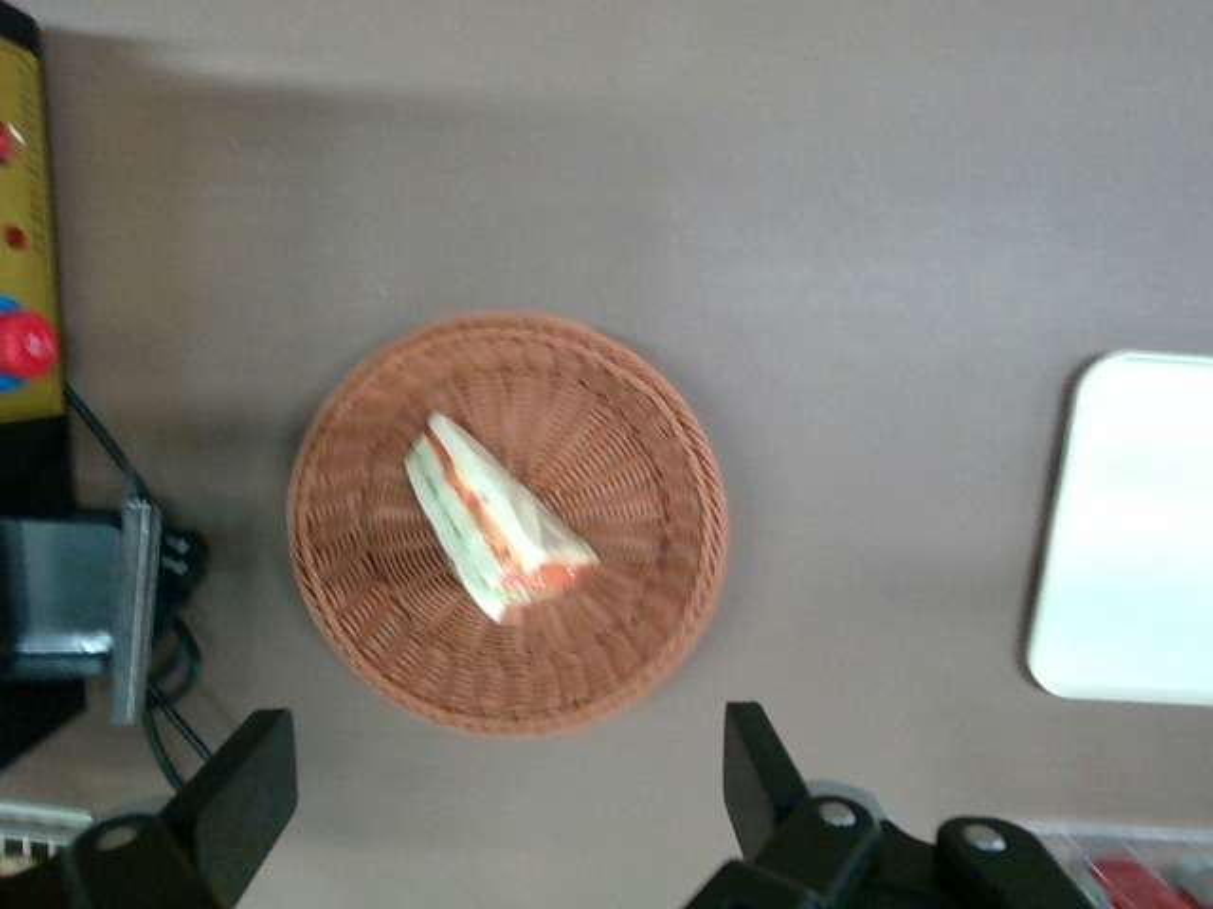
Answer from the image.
Give me the width of the round brown basket, please.
A: 204 mm
B: 293 mm
B
